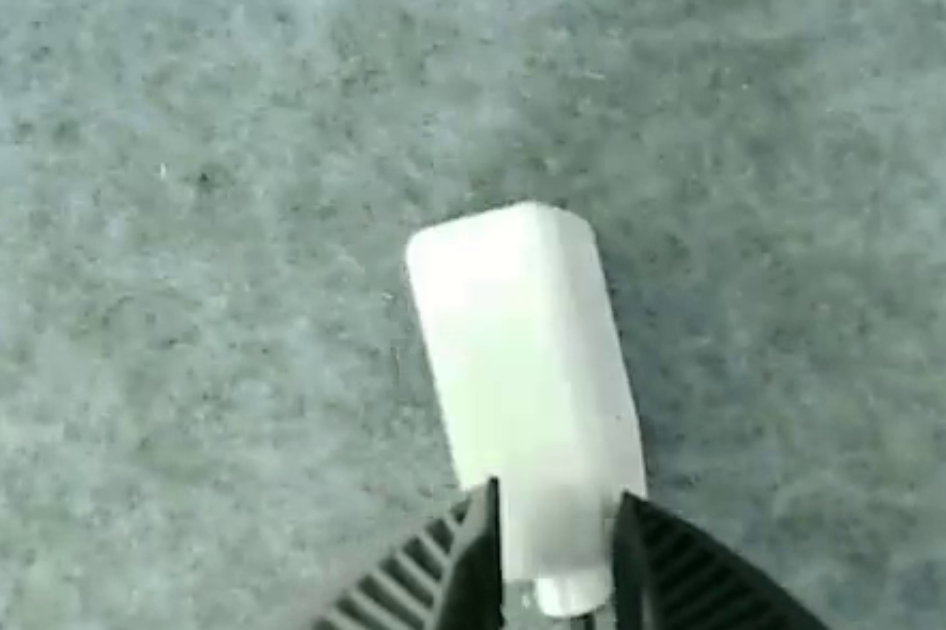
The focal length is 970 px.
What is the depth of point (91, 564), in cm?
15.4
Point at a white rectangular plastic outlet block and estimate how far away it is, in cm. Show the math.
Pixel: (511, 298)
Edges: (491, 212), (585, 610)
Size in pixels = sqrt((585 - 491)**2 + (610 - 212)**2) = 409 px
Real size ~ 5.7 cm
Depth = focal length * real size / size in pixels = 970 * 5.7 / 409 = 13.5 cm
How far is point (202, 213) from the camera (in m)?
0.155
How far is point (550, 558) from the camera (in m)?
0.135
